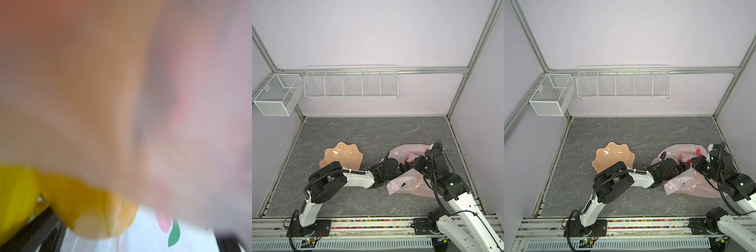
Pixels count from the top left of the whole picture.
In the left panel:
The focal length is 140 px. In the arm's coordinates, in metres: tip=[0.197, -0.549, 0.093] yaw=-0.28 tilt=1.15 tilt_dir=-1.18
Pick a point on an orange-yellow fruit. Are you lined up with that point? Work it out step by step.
Orange-yellow fruit: pixel (102, 216)
Going straight down, the gripper lands at: (134, 206)
Gap right in the picture ~ -0.010 m
Gap up in the picture ~ 0.022 m (as if seen from straight overhead; perspective puts the point's pixel below the landing spot)
Picture right, in the arm's axes = (cos(yaw), sin(yaw)) = (cos(-0.28), sin(-0.28)) = (0.961, -0.276)
Picture up, in the arm's axes = (-sin(yaw), cos(yaw)) = (0.276, 0.961)
Move = gap right * picture right + gap up * picture up = -0.010 * (0.961, -0.276) + 0.022 * (0.276, 0.961) = (-0.004, 0.024) m
New position = tip + move = (0.197, -0.549) + (-0.004, 0.024) = (0.193, -0.525) m
Length of the move = sqrt((-0.004)**2 + 0.024**2) = 0.024 m
Lined up (within 0.02 m)? 0.024 >= 0.02, so no
